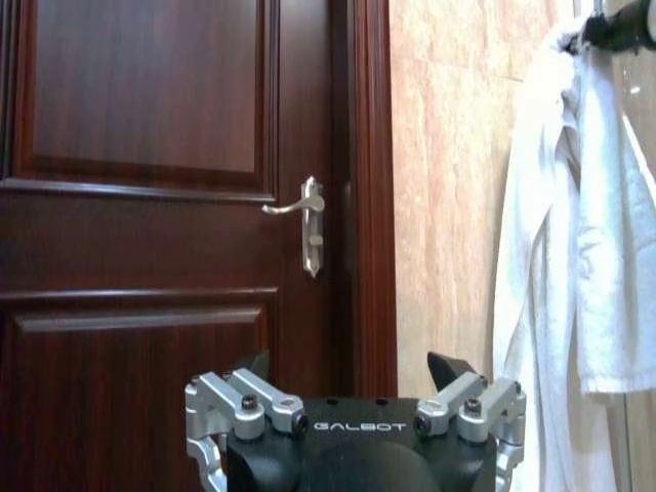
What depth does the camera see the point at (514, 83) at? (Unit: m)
0.734
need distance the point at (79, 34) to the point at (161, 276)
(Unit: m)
0.346
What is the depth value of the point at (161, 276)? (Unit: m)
0.586
